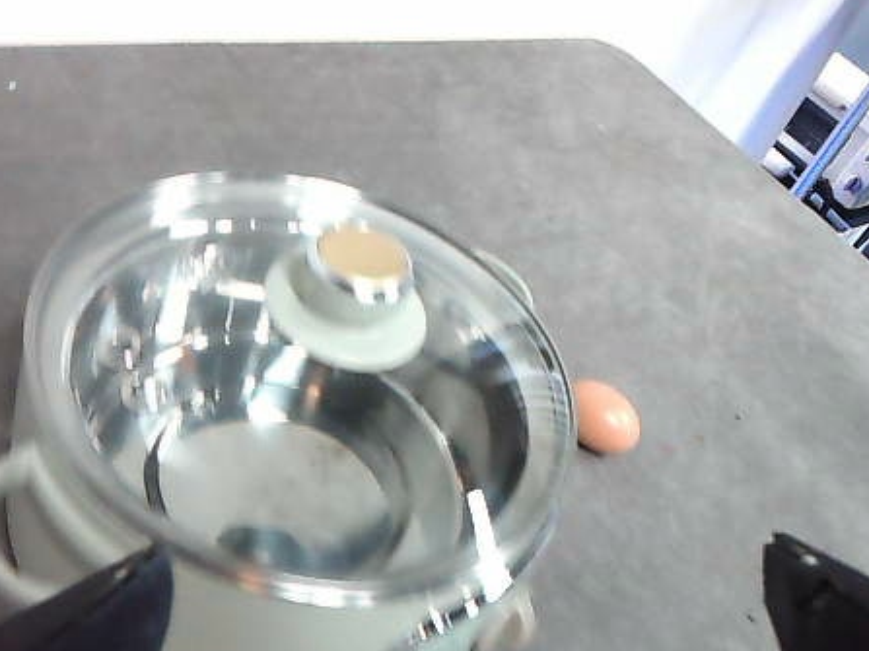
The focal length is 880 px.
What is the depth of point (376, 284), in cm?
34.7
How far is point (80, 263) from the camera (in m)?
0.380
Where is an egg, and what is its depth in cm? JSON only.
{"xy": [607, 422], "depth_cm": 59.8}
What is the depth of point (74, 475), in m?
0.314
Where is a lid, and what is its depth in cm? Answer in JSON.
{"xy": [397, 445], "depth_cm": 49.8}
